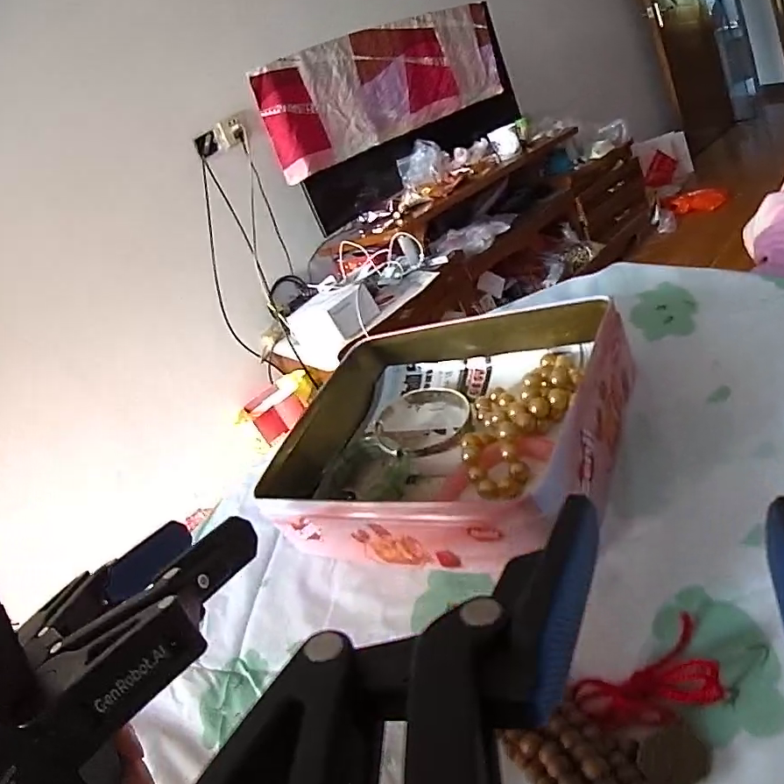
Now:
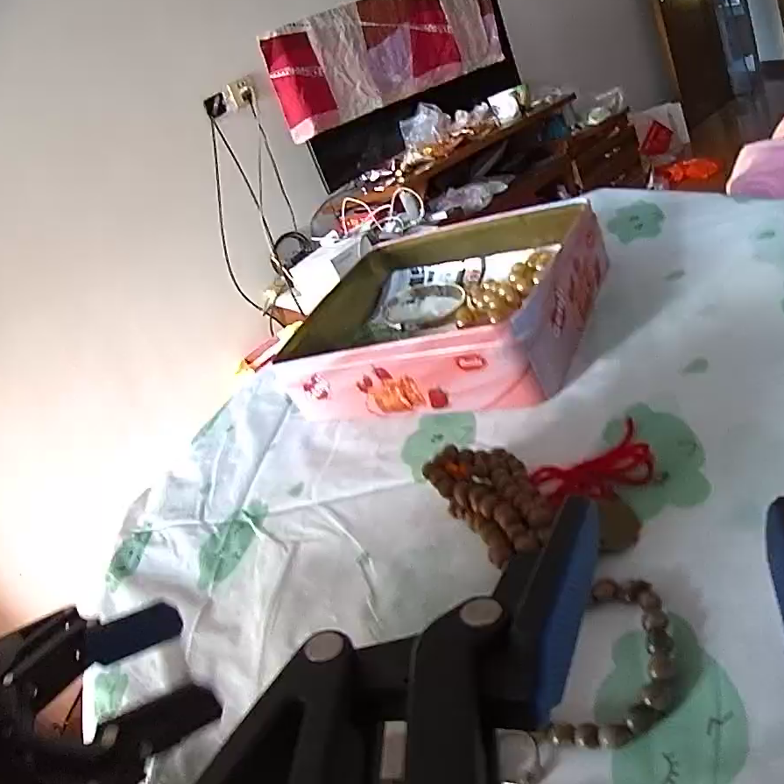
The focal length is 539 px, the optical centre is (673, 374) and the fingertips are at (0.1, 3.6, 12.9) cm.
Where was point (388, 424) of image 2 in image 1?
[392, 576]
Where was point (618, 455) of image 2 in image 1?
[677, 669]
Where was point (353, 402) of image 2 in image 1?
[349, 547]
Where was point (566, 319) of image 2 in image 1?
[595, 466]
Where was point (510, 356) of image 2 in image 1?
[532, 531]
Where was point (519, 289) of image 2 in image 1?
[532, 411]
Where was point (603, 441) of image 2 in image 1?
[655, 639]
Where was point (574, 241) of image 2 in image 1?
[598, 359]
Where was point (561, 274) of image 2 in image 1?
[586, 409]
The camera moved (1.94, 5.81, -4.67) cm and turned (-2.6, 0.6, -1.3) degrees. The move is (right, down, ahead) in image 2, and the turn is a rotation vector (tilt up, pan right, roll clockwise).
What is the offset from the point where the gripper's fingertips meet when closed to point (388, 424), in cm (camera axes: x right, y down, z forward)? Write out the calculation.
In image 1: (392, 576)
Lens distortion: too large to triangulate
Depth: about 27.3 cm
Right of the camera: about -16.1 cm
Down from the camera: about 2.8 cm
Offset = (right, down, depth) - fingertips = (-16.1, 2.8, 27.3) - (0.1, 3.6, 12.9) = (-16.2, -0.8, 14.4) cm
Would the fingertips close on that exact spot? no
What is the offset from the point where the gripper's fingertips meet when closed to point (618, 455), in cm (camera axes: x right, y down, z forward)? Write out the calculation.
In image 1: (677, 669)
Lens distortion: too large to triangulate
Depth: about 20.3 cm
Right of the camera = (x - centre x) * depth / focal length = (618 - 673) * 20.3 / 539 = -2.1 cm
Down from the camera = (y - centre y) * depth / focal length = (455 - 374) * 20.3 / 539 = 3.1 cm
Offset = (right, down, depth) - fingertips = (-2.1, 3.1, 20.3) - (0.1, 3.6, 12.9) = (-2.2, -0.5, 7.4) cm
Would the fingertips close on that exact spot? no
